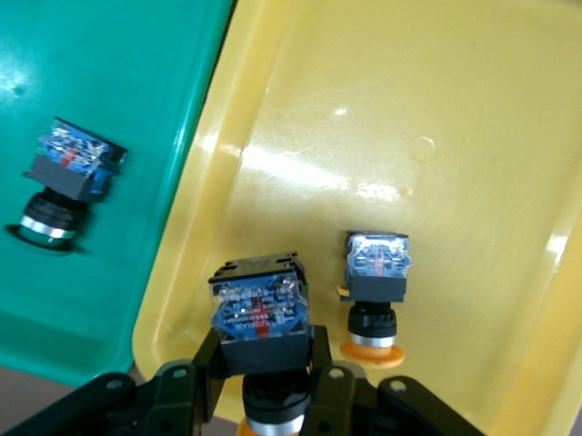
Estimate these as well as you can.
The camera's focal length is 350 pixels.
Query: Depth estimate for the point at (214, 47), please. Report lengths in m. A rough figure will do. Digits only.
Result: 0.20
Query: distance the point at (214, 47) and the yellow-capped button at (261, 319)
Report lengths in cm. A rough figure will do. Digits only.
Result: 16
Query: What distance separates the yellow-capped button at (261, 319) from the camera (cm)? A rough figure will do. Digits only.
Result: 14
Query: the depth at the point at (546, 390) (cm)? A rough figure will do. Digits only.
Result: 22
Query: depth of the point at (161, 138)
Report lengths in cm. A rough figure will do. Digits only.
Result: 23
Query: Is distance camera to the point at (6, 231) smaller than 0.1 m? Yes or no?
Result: no
